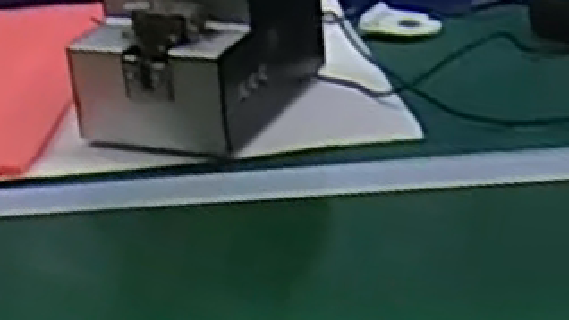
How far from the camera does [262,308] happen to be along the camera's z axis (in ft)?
4.973

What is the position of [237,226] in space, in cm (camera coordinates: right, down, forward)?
(-6.1, 8.5, 150.0)

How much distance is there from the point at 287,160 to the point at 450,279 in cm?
72.2

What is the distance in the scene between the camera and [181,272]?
147.9 centimetres

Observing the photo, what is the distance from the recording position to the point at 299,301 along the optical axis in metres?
1.522

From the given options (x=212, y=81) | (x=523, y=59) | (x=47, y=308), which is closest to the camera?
(x=212, y=81)

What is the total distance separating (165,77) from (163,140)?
0.049 meters

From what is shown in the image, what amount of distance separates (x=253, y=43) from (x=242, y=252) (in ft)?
2.327

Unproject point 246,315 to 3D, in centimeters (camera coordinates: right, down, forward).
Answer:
(-5.0, 20.2, 151.0)

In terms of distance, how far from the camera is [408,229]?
149.8 cm

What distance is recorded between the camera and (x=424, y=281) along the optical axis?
1.501m

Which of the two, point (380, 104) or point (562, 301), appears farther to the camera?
point (562, 301)

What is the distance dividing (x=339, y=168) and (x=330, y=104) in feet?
0.283

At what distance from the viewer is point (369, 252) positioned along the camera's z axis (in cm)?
151.2

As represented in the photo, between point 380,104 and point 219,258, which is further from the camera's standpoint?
point 219,258

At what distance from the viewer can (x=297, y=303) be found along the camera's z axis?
1521 mm

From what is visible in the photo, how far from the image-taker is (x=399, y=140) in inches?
33.21

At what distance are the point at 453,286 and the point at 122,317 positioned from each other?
422mm

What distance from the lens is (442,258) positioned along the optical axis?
1498 millimetres

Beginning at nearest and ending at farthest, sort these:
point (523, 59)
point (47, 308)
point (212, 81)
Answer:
point (212, 81), point (523, 59), point (47, 308)

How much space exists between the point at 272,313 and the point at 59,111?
693mm

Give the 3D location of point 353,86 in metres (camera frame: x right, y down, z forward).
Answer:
(0.054, -0.058, 0.920)

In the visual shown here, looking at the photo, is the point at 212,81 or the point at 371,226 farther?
the point at 371,226
